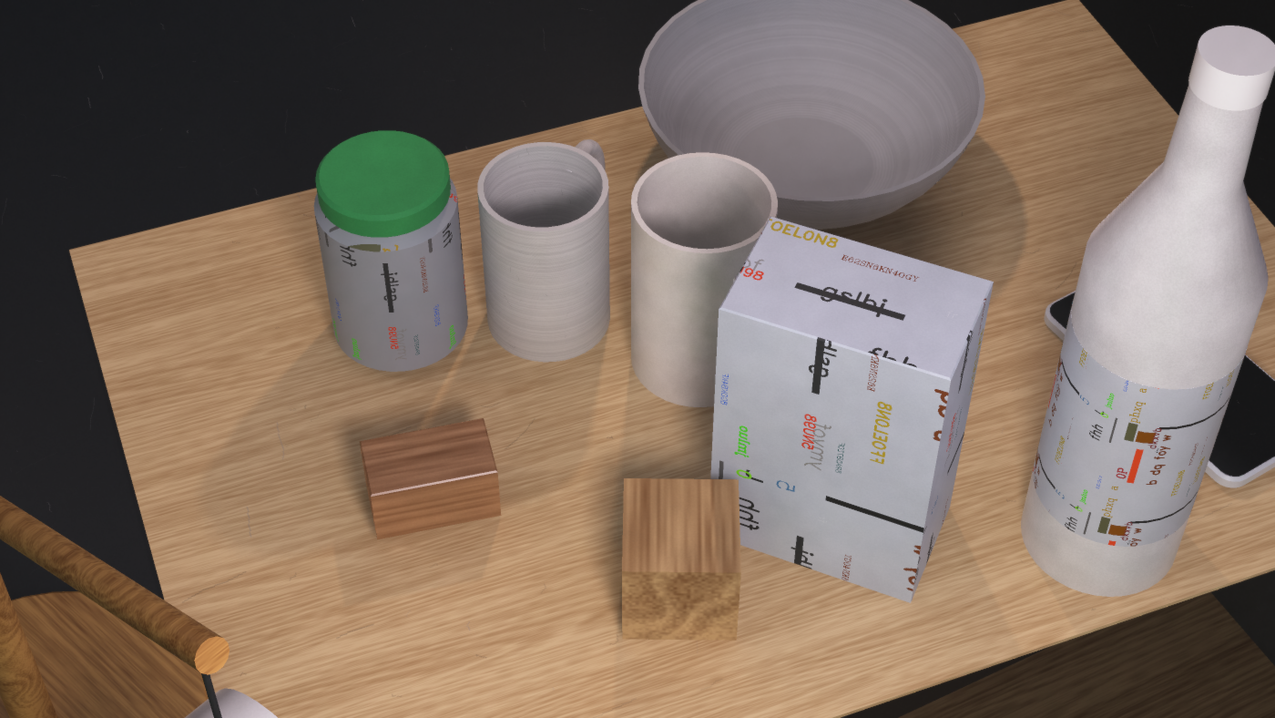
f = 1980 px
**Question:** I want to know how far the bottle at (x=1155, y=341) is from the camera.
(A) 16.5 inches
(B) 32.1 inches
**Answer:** B

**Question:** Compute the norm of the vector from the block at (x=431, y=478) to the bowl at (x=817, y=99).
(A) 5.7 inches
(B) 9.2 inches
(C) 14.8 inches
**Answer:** C

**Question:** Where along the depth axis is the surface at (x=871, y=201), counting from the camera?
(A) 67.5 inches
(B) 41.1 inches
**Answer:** B

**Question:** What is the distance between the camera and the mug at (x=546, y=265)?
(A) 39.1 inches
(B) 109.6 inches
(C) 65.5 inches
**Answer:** A

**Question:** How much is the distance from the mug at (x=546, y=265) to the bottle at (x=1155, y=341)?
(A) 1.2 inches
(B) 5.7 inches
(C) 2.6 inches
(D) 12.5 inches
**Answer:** D

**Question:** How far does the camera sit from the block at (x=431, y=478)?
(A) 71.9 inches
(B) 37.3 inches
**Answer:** B

